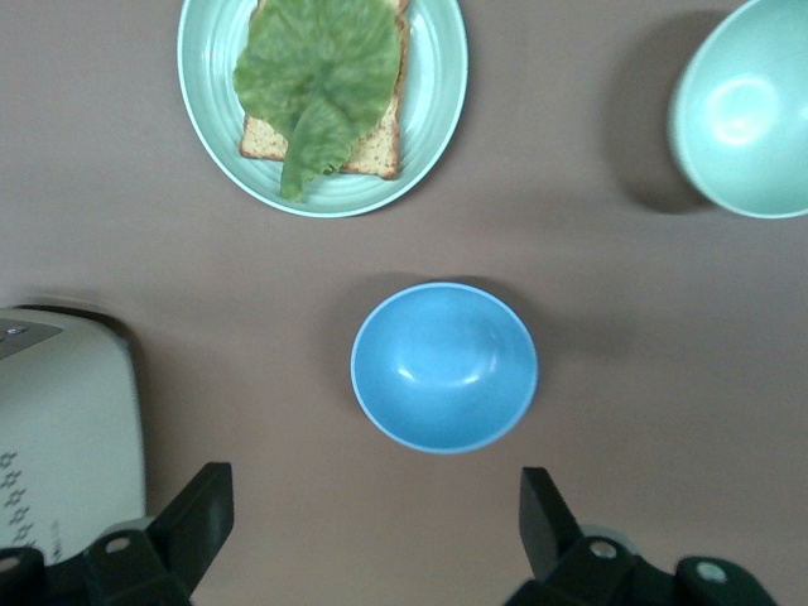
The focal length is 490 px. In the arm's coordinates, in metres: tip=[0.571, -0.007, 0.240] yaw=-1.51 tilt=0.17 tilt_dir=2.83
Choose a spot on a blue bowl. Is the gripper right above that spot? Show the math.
Blue bowl: pixel (445, 360)
Where the gripper would land: (413, 314)
Error right in the picture ≈ 0.025 m
Error up in the picture ≈ -0.043 m
Picture right, in the arm's axes = (cos(yaw), sin(yaw)) = (cos(-1.51), sin(-1.51)) = (0.061, -0.998)
Picture up, in the arm's axes = (-sin(yaw), cos(yaw)) = (0.998, 0.061)
Move = error right × picture right + error up × picture up = 0.025 × (0.061, -0.998) + (-0.043) × (0.998, 0.061) = (-0.041, -0.028) m
Goal = tip + move = (0.571, -0.007) + (-0.041, -0.028) = (0.530, -0.035) m
Distance to move = √((-0.041)² + (-0.028)²) = 0.050 m
Lined up (within 0.02 m)? 0.050 ≥ 0.02, so no
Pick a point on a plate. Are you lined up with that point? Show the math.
Plate: pixel (211, 38)
Where the gripper would land: (413, 314)
Error right in the picture ≈ -0.138 m
Error up in the picture ≈ 0.204 m
Picture right, in the arm's axes = (cos(yaw), sin(yaw)) = (cos(-1.51), sin(-1.51)) = (0.061, -0.998)
Picture up, in the arm's axes = (-sin(yaw), cos(yaw)) = (0.998, 0.061)
Move = error right × picture right + error up × picture up = -0.138 × (0.061, -0.998) + 0.204 × (0.998, 0.061) = (0.195, 0.150) m
Goal = tip + move = (0.571, -0.007) + (0.195, 0.150) = (0.766, 0.143) m
Distance to move = √(0.195² + 0.150²) = 0.246 m
Lined up (within 0.02 m)? 0.246 ≥ 0.02, so no
